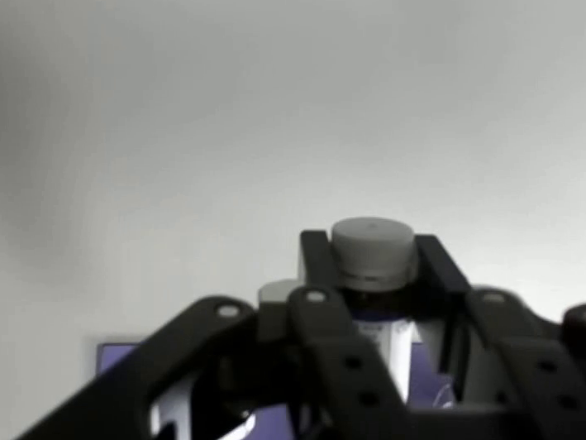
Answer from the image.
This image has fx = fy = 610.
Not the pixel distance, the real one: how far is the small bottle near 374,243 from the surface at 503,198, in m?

0.19 meters

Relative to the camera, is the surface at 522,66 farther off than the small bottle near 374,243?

yes

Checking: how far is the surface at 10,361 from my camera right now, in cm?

25 centimeters

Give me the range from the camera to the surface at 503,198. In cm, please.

32 centimeters

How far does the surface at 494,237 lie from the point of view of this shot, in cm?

32 centimeters

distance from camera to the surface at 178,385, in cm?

10 centimeters

